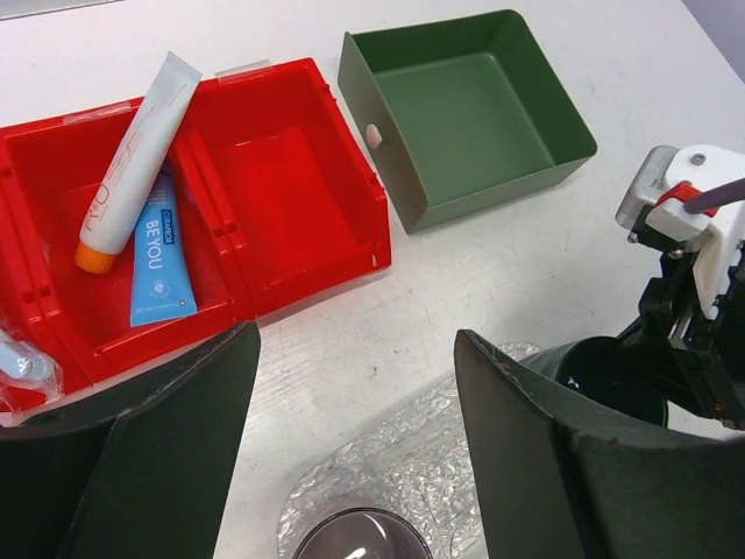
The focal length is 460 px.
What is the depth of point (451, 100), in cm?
48.9
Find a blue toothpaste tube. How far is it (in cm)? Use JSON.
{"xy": [161, 288], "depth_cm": 33.0}
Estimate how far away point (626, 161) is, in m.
0.516
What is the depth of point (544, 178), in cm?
43.8
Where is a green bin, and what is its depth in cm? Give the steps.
Pixel: (469, 121)
Edge pixels: (425, 25), (507, 200)
Size in pixels = sqrt((507 - 425)^2 + (200 - 25)^2) = 193 px
Actual size: about 19.0 cm
Distance = focal length * actual size / size in pixels = 460 * 19.0 / 193 = 45.3 cm
